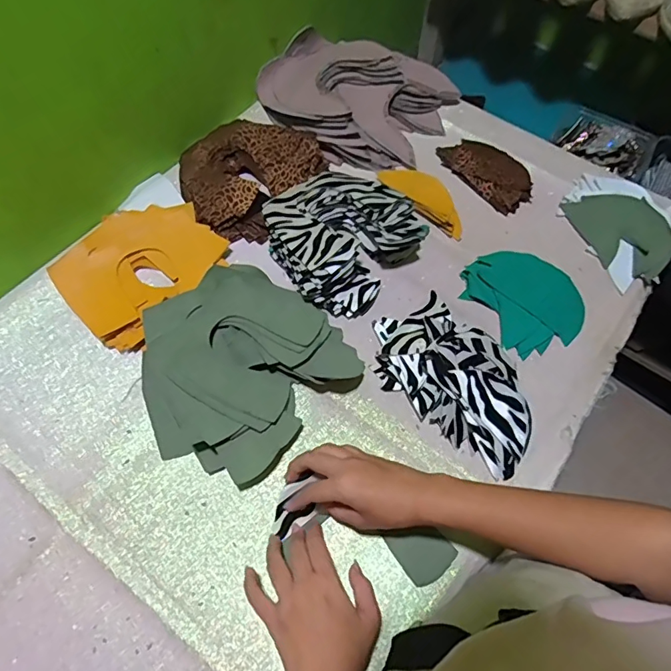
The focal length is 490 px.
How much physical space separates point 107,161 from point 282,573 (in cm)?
51.8

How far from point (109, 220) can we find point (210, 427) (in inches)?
11.98

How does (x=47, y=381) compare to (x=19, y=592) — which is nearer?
(x=19, y=592)

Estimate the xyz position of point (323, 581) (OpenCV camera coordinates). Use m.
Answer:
(-0.010, 0.201, 0.398)

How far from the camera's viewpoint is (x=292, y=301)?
57.1cm

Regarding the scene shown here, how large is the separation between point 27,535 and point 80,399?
0.459 feet

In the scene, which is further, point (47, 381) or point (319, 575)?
point (47, 381)

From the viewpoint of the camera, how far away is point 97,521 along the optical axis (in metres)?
0.48

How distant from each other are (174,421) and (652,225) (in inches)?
24.73

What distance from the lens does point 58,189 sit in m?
0.58

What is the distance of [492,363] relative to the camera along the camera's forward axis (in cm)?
52.0

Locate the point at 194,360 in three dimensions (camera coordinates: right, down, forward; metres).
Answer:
(-0.147, 0.026, 0.507)

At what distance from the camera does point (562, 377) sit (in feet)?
1.84

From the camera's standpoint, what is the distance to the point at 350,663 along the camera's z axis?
0.35 meters

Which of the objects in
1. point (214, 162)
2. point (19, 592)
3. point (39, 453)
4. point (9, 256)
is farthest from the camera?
point (214, 162)

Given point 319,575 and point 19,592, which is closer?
point 319,575

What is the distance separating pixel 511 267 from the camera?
23.82 inches

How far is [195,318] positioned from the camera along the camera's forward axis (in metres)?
0.53

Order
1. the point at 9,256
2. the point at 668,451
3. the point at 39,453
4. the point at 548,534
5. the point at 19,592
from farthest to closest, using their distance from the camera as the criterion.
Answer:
the point at 668,451
the point at 9,256
the point at 39,453
the point at 19,592
the point at 548,534

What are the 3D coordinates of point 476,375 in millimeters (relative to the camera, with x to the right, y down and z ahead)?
(147, 42, 508)

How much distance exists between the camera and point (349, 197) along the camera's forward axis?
60.7cm

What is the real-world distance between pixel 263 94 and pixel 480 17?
27.10 inches

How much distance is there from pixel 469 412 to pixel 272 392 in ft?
0.68
